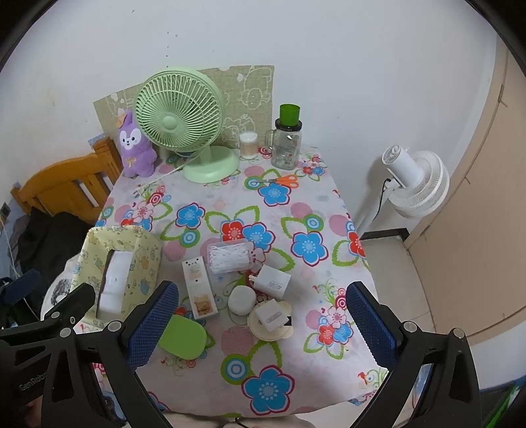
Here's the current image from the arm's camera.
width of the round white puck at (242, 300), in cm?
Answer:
It's about 4.8 cm across.
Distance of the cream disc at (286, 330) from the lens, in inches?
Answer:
About 12.3 in from the camera.
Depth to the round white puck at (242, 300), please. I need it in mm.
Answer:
About 340 mm from the camera.
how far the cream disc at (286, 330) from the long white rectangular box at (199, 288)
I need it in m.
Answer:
Best guess: 0.173 m.
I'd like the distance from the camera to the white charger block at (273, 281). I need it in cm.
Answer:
I'd estimate 35.0 cm.
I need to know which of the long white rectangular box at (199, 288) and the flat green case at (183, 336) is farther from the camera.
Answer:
I think the long white rectangular box.
